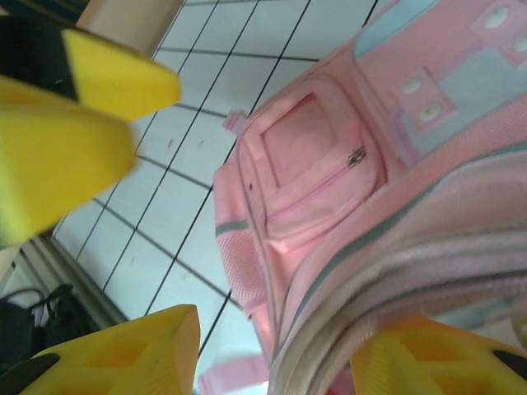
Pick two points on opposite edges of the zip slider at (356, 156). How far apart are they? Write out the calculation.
Real size ≈ 1.7 cm
Opposite edges: (347, 165), (364, 149)
Size in the image = sqrt((364 - 347)^2 + (165 - 149)^2) = 23 px
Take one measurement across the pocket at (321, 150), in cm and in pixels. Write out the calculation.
Real size ≈ 10.8 cm
Opposite edges: (261, 189), (364, 124)
Size in the image = sqrt((364 - 261)^2 + (189 - 124)^2) = 122 px
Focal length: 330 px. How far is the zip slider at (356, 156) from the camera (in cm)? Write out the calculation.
Depth = focal length * real size / size in the image = 330 * 1.7 / 23 = 24.4 cm
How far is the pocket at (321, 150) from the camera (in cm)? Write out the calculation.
Depth = focal length * real size / size in the image = 330 * 10.8 / 122 = 29.2 cm
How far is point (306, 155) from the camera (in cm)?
29.0
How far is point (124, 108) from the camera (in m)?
0.18
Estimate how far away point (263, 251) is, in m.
0.28
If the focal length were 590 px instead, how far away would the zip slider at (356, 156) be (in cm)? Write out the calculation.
Depth = focal length * real size / size in the image = 590 * 1.7 / 23 = 43.6 cm
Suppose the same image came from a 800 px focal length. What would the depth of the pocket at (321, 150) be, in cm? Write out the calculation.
Depth = focal length * real size / size in the image = 800 * 10.8 / 122 = 70.8 cm
